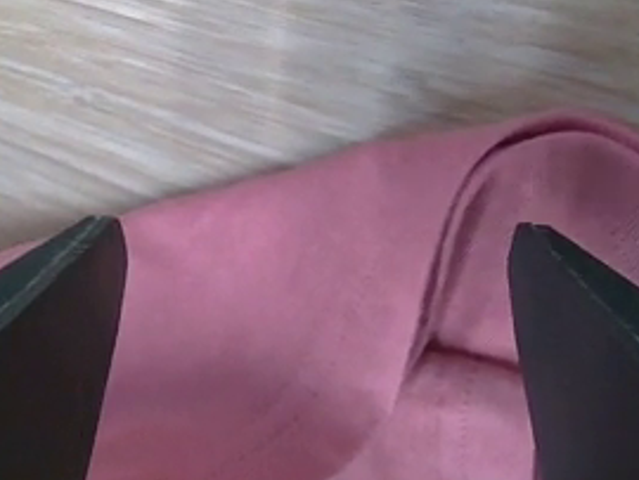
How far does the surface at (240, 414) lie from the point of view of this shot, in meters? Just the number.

0.194

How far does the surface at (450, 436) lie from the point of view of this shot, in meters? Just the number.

0.184

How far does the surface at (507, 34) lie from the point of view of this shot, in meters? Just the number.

0.153

